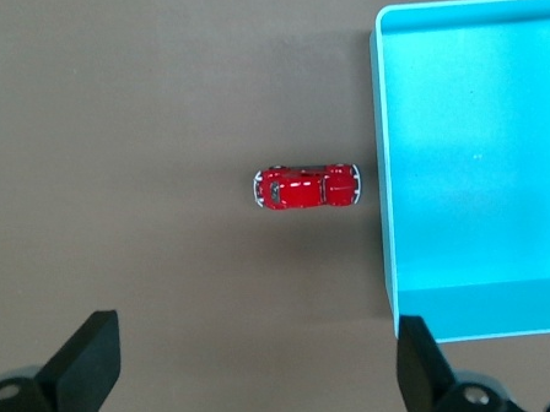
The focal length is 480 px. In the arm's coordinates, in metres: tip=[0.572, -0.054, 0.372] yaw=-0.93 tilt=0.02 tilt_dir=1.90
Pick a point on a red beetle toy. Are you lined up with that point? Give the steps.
Red beetle toy: pixel (306, 186)
Going straight down, the gripper lands at: (285, 176)
Gap right in the image ≈ 0.020 m
Gap up in the image ≈ -0.010 m
Image right, in the arm's axes = (cos(yaw), sin(yaw)) = (cos(-0.93), sin(-0.93)) = (0.598, -0.802)
Image up, in the arm's axes = (-sin(yaw), cos(yaw)) = (0.802, 0.598)
Move = gap right × image right + gap up × image up = 0.020 × (0.598, -0.802) + (-0.010) × (0.802, 0.598) = (0.004, -0.022) m
New position = tip + move = (0.572, -0.054) + (0.004, -0.022) = (0.576, -0.076) m
Distance to move = √(0.004² + (-0.022)²) = 0.022 m
Lined up (within 0.02 m)? 0.022 ≥ 0.02, so no
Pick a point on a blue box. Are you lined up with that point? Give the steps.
Blue box: pixel (383, 177)
Going straight down, the gripper lands at: (285, 176)
Gap right in the image ≈ 0.098 m
Gap up in the image ≈ 0.001 m
Image right, in the arm's axes = (cos(yaw), sin(yaw)) = (cos(-0.93), sin(-0.93)) = (0.598, -0.802)
Image up, in the arm's axes = (-sin(yaw), cos(yaw)) = (0.802, 0.598)
Move = gap right × image right + gap up × image up = 0.098 × (0.598, -0.802) + 0.001 × (0.802, 0.598) = (0.059, -0.078) m
New position = tip + move = (0.572, -0.054) + (0.059, -0.078) = (0.631, -0.132) m
Distance to move = √(0.059² + (-0.078)²) = 0.098 m
Lined up (within 0.02 m)? 0.098 ≥ 0.02, so no
